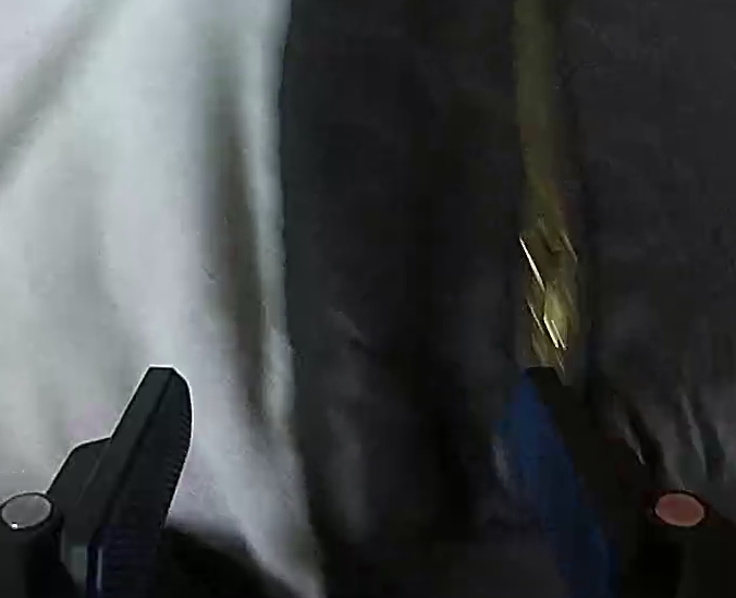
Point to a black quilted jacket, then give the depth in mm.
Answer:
[727,116], 186 mm

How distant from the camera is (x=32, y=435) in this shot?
0.459 feet

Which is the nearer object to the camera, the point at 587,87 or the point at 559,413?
the point at 559,413

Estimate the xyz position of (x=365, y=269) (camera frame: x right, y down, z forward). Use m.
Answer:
(-0.001, -0.007, 0.152)

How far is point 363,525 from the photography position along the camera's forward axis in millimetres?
140

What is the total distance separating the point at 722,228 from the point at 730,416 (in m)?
0.051

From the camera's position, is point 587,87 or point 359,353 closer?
point 359,353

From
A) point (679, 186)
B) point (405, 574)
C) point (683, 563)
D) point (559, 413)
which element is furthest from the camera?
point (679, 186)

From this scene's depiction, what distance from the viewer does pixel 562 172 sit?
0.535 ft

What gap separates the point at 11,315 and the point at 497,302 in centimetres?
11.6

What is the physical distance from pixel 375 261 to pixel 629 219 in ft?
0.216

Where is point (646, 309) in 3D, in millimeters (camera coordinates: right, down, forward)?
(67, 4, 152)

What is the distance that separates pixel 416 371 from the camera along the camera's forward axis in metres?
0.146

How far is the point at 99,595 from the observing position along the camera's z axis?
2.65 inches

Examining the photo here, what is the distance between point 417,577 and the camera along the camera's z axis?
0.459 ft

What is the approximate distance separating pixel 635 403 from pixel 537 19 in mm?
119

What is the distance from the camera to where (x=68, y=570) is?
68mm

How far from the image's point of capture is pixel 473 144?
0.165 metres
